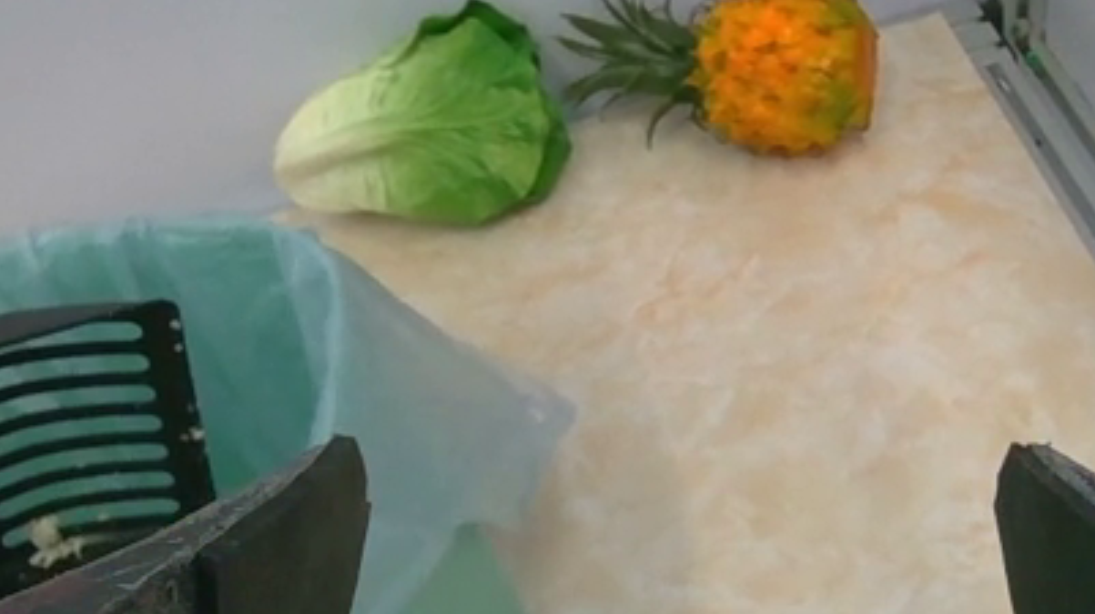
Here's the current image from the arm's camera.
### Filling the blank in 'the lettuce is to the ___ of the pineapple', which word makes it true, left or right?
Left

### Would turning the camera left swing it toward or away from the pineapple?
Away from

